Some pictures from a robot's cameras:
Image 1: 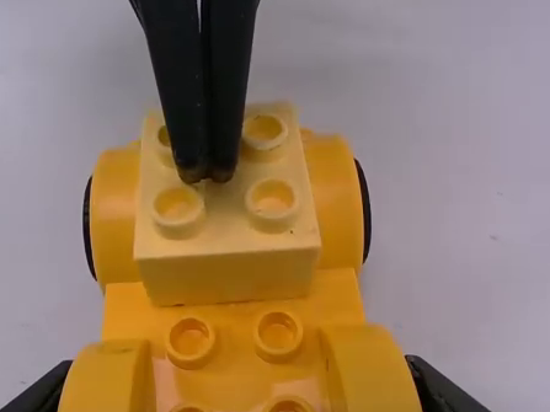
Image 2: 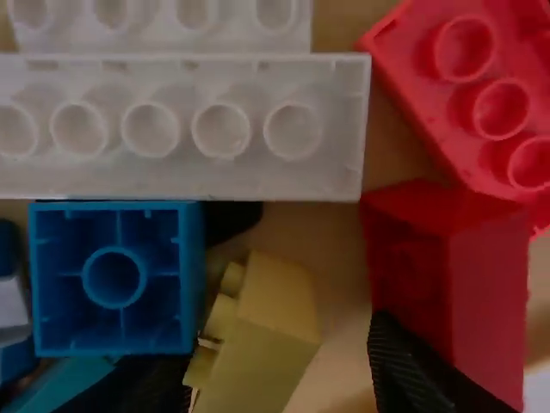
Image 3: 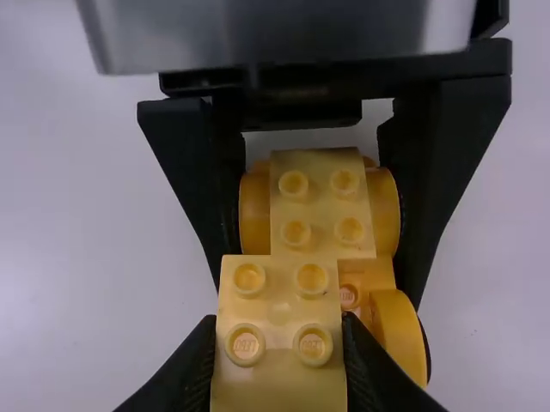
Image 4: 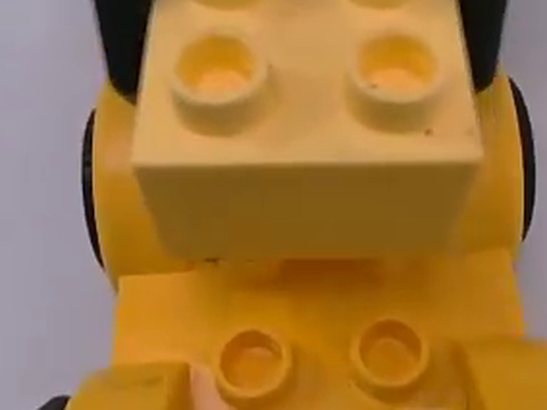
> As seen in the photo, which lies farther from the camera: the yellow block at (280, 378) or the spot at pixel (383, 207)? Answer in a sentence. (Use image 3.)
The more distant is the spot at pixel (383, 207).
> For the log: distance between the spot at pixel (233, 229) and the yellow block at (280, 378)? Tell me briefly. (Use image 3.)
About 4.7 centimeters, straight-line.
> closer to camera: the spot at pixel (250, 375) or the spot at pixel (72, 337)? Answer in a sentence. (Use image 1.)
The spot at pixel (250, 375) is in front.
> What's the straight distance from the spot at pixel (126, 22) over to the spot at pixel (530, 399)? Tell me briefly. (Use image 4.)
5.5 centimeters
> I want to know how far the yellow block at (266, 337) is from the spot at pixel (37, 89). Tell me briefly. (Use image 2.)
7.3 centimeters or so.
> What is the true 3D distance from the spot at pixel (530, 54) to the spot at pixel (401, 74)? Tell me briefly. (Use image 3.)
Around 15.9 centimeters, point to point.
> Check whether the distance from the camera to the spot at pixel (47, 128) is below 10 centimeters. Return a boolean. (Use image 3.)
false
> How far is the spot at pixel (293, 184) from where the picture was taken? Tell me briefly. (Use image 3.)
11.0 centimeters from the camera.
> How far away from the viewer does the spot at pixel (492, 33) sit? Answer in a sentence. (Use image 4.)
It's about 8.0 centimeters away.
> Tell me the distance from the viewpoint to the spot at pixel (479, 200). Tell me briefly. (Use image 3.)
Roughly 15.1 centimeters from the viewpoint.
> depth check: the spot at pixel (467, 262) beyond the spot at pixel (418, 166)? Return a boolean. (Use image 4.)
true
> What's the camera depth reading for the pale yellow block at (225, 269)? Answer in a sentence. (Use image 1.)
I'd say 8.6 centimeters.
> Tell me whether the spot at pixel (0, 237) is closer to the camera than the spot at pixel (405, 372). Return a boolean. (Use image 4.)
false
